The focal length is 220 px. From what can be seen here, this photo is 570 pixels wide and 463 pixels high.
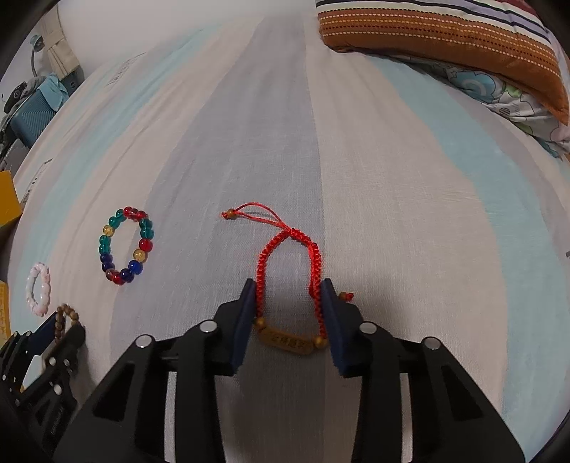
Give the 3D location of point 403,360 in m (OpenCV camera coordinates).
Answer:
(0.040, 0.046, 0.061)

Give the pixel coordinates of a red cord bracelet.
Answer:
(262, 264)

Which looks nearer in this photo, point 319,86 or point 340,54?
point 319,86

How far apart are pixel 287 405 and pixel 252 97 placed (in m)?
0.32

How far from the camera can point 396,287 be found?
0.12m

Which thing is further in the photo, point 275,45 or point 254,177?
point 275,45

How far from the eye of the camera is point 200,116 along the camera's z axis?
9.12 inches

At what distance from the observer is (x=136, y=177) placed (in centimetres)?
18.1

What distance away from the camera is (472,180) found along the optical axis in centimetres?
16.2

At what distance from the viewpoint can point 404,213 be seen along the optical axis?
0.14 m

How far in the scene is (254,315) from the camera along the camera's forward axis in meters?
0.11

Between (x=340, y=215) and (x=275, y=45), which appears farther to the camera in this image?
(x=275, y=45)

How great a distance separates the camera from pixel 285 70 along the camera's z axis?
0.30 m

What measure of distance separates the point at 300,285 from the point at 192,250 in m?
0.08

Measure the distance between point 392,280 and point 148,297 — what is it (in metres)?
0.16

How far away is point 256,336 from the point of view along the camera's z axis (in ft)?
0.36

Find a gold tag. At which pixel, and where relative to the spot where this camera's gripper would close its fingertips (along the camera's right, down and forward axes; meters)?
(286, 341), offset (-0.003, 0.021, -0.024)

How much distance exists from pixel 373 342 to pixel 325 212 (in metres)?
0.10

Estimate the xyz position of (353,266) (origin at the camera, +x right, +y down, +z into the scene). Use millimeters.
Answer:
(38, 21, 128)
